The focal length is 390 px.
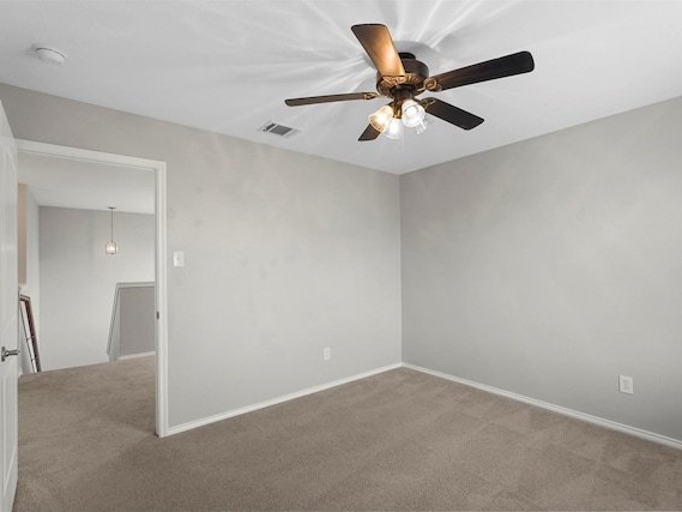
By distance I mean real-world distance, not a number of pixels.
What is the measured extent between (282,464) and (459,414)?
153 cm

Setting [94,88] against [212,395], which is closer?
[94,88]

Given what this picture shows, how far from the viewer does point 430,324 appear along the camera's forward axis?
4292 mm

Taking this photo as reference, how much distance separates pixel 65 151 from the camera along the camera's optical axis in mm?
2607

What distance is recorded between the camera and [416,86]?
1.88 meters

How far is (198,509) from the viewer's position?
2.10m

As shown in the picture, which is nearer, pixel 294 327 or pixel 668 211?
pixel 668 211

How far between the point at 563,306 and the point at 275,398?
2623 millimetres

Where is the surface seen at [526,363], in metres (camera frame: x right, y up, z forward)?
(1.65, -0.96, 3.44)

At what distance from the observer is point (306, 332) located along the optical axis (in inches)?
151

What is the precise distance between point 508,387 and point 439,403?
69 centimetres

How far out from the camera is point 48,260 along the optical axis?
7.33m

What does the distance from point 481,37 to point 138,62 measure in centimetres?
180

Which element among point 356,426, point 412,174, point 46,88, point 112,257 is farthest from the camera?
point 112,257

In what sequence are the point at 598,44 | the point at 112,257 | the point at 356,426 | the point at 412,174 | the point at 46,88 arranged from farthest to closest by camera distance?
the point at 112,257 > the point at 412,174 > the point at 356,426 > the point at 46,88 > the point at 598,44

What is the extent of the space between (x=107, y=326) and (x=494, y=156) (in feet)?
25.4

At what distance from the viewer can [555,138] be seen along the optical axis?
10.5 feet

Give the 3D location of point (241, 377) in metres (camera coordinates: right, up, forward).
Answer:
(-0.85, -1.04, 3.40)

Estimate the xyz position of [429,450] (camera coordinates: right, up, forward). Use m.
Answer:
(0.60, -1.31, 2.64)

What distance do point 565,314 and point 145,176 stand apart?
484 cm

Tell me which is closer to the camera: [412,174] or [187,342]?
[187,342]

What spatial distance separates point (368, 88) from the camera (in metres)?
2.45

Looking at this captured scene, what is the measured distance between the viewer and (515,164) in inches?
137
